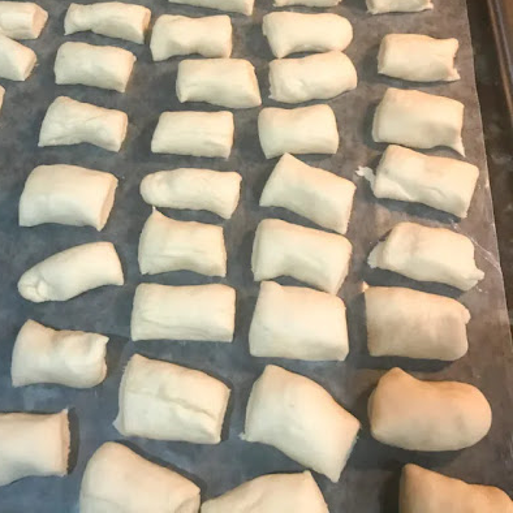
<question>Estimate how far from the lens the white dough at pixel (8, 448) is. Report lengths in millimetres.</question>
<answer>Close to 386 millimetres.</answer>
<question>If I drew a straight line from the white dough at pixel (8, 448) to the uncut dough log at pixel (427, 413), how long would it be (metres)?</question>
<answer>They're about 0.139 metres apart.</answer>
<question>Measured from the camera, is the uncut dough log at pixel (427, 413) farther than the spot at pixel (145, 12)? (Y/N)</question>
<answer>N.</answer>
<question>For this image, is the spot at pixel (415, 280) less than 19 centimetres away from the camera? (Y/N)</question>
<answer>N.</answer>
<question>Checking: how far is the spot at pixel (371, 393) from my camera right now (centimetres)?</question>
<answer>39.7 centimetres from the camera.</answer>
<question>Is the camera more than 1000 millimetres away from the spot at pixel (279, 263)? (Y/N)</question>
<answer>N.</answer>
